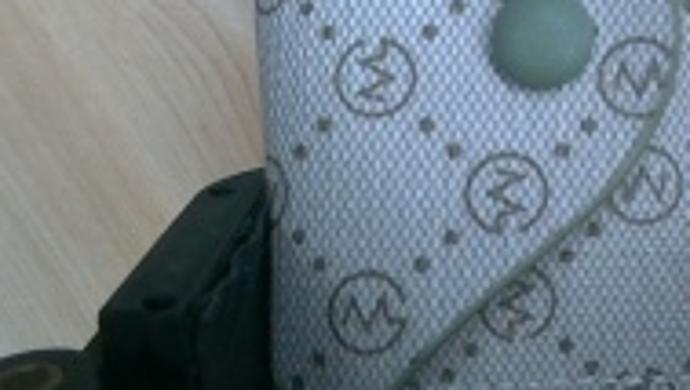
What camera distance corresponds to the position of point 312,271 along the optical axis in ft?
0.280

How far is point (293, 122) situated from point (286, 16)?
1.1 cm

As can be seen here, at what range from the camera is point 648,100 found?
0.078 meters

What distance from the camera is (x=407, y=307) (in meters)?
0.082

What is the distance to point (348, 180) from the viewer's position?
0.272 ft

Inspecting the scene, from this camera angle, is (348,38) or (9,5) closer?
(348,38)

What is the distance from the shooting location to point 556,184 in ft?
0.260

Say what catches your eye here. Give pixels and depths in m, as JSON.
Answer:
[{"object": "grey patterned pouch", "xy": [509, 78], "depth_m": 0.080}]

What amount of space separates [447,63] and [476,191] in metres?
0.013

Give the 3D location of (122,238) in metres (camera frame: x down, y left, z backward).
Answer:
(0.012, 0.063, -0.239)

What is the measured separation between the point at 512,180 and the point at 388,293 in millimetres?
17

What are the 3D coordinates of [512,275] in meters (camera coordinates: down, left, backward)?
(0.008, -0.017, -0.080)

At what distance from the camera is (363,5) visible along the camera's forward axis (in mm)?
81

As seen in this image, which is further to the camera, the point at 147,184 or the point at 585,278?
the point at 147,184

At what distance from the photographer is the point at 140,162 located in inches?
9.39

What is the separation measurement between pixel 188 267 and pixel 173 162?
16.7 cm

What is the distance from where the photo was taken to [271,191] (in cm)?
8.8
